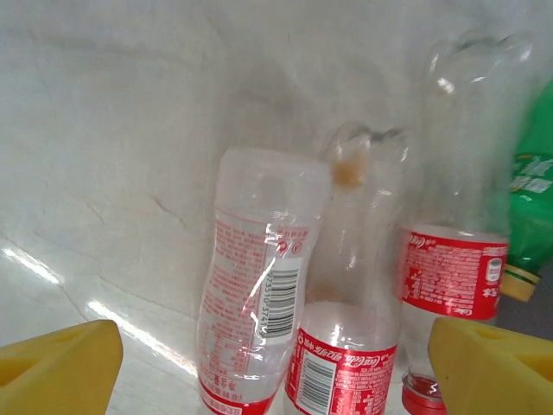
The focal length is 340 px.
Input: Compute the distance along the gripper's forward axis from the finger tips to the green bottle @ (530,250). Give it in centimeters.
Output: about 12.1 cm
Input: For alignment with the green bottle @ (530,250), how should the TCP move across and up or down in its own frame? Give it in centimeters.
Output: right 17.3 cm, down 5.1 cm
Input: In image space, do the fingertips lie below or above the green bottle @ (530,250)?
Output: below
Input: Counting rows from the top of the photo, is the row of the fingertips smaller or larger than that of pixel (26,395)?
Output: smaller
